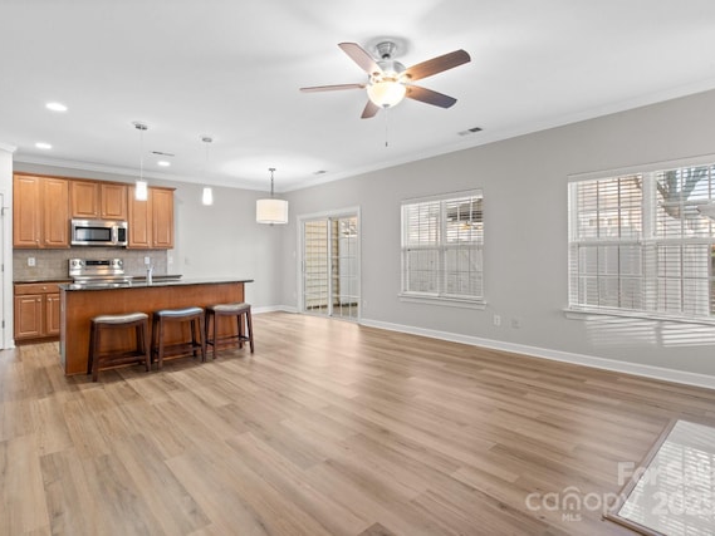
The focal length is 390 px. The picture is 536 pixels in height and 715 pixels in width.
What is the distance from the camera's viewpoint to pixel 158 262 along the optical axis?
688cm

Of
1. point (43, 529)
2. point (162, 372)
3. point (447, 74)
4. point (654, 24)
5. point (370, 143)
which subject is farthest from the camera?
point (370, 143)

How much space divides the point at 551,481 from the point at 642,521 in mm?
410

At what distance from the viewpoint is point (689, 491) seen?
79.3 inches

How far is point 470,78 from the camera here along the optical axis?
3447 mm

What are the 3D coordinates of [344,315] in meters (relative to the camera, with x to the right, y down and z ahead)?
(-0.25, 0.92, 7.50)

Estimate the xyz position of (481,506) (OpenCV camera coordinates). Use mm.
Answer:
(601, 1161, 1923)

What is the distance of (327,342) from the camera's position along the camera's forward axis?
5504mm

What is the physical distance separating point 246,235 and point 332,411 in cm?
580

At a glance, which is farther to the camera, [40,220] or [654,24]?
[40,220]

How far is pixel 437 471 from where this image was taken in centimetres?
222

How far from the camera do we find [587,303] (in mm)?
4415

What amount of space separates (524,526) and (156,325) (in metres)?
4.17

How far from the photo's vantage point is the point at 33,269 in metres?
5.72

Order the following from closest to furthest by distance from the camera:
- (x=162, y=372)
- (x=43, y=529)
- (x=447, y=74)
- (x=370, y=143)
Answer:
1. (x=43, y=529)
2. (x=447, y=74)
3. (x=162, y=372)
4. (x=370, y=143)

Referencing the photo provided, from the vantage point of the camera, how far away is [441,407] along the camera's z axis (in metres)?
3.14

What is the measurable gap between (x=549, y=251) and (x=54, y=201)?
268 inches

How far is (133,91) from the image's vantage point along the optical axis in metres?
3.55

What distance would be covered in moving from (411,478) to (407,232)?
4.40 m

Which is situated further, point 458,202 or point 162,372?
point 458,202

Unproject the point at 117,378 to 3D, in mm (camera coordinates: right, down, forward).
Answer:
(-2418, 1113, 3864)

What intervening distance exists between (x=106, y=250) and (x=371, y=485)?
20.1 ft
